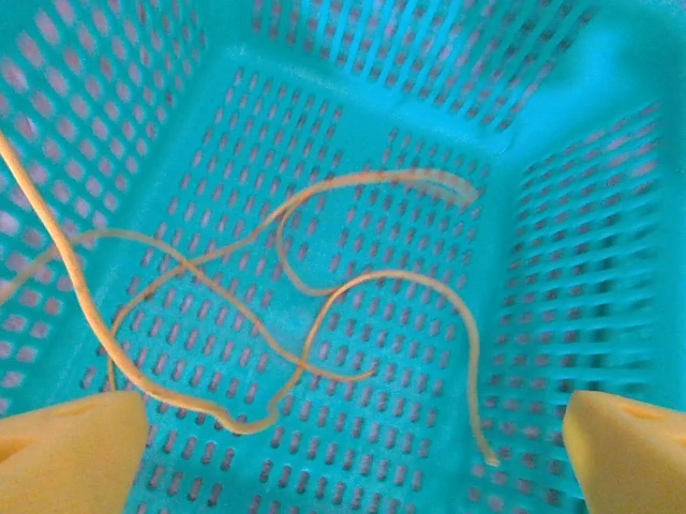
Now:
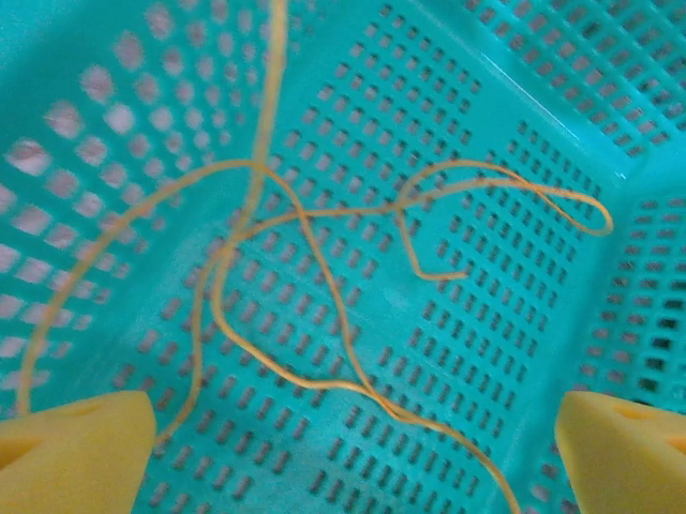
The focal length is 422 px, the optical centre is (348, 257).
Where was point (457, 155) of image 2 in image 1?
[332, 175]
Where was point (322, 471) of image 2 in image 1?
[258, 495]
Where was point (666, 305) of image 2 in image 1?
[556, 259]
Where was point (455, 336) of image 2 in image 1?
[366, 340]
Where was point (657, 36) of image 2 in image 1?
[465, 26]
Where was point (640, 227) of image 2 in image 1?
[526, 192]
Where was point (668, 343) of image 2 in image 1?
[562, 294]
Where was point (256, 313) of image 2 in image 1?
[166, 363]
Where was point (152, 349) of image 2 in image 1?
hidden
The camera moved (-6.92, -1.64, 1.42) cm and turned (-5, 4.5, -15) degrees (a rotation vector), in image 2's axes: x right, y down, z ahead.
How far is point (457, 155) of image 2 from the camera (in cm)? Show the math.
In image 1: (332, 175)
Lens distortion: small
Corrected for the turn = (332, 175) rotated by (5, -4.5, 15) degrees = (326, 130)
Shift in x = 326 − 457 = -131 px
Pixels from centre = 326 − 348 = -22 px
Depth = (focal length × move right − pixels from centre × move ahead) / shift = (422 × (-6.92) − (-22) × 1.42) / (-131) = (-2920.24 − (-31.24)) / (-131) = -2889 / (-131) = 22.1 cm
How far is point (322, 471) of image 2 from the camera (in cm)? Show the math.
In image 1: (258, 495)
Lens distortion: small
Corrected for the turn = (258, 495) rotated by (5, -4.5, 15) degrees = (174, 420)
Shift in x = 174 − 322 = -148 px
Pixels from centre = 174 − 348 = -174 px
Depth = (focal length × move right − pixels from centre × move ahead) / shift = (422 × (-6.92) − (-174) × 1.42) / (-148) = (-2920.24 − (-247.08)) / (-148) = -2673.16 / (-148) = 18.1 cm
